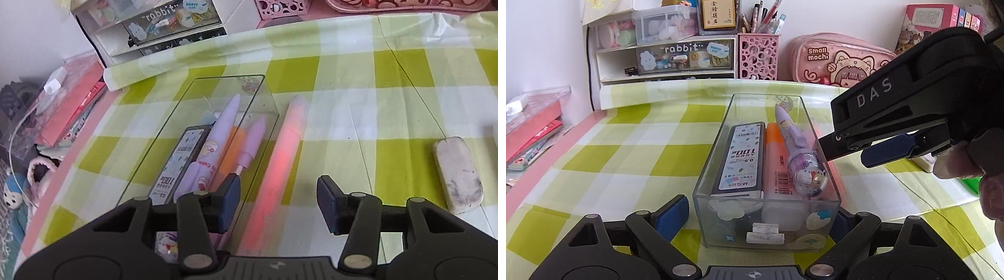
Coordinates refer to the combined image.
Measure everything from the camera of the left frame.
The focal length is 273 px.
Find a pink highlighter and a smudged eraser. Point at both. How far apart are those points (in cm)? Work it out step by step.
Pink highlighter: at (286, 152), depth ≈ 19.1 cm
Smudged eraser: at (458, 175), depth ≈ 13.8 cm
Offset in the image plane ≈ 10.5 cm
Depth offset = 19.1 - 13.8 = 5.3 cm
Distance = √(offset in the image plane² + depth offset²) = √(10.5² + 5.3²) = 11.8 cm
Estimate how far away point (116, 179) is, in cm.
24.0
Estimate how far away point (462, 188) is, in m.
0.131
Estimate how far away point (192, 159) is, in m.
0.189
